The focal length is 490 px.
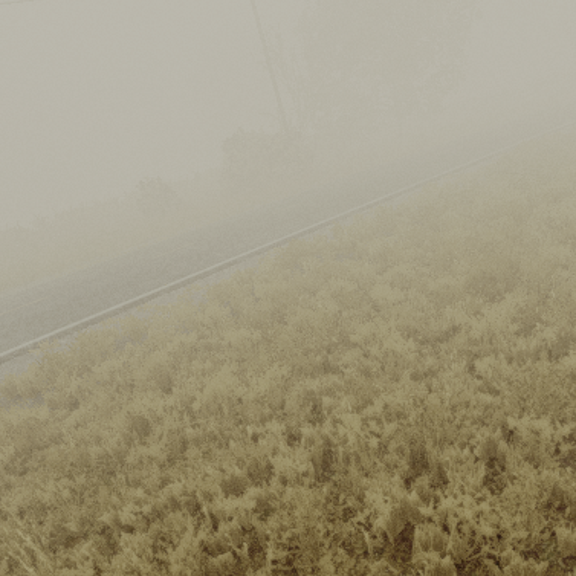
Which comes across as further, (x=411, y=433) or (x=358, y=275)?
(x=358, y=275)

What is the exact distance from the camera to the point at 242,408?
5934 mm

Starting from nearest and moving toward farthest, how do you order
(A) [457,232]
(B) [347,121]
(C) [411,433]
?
(C) [411,433]
(A) [457,232]
(B) [347,121]

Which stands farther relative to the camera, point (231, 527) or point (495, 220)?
point (495, 220)

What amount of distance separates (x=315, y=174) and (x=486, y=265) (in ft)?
75.0

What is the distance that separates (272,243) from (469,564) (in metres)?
12.1

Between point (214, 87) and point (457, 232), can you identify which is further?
point (214, 87)

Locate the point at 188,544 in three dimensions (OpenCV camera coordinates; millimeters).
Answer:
(-800, 2074, 3765)

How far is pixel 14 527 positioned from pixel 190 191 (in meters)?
34.8

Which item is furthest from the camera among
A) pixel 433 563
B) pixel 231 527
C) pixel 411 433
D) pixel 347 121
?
pixel 347 121

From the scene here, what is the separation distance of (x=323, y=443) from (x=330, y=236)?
9.94m

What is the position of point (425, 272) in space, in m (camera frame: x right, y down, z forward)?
(2.68, -0.27, 9.42)

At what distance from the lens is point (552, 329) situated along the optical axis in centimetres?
586

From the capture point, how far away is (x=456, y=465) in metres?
4.30

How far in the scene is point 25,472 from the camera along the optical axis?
6348 mm

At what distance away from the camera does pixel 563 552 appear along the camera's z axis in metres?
3.31

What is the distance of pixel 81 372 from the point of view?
854 centimetres

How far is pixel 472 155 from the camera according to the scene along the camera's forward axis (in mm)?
22091

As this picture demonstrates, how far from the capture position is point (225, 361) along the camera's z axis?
836 cm

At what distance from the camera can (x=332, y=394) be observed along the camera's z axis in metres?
6.27
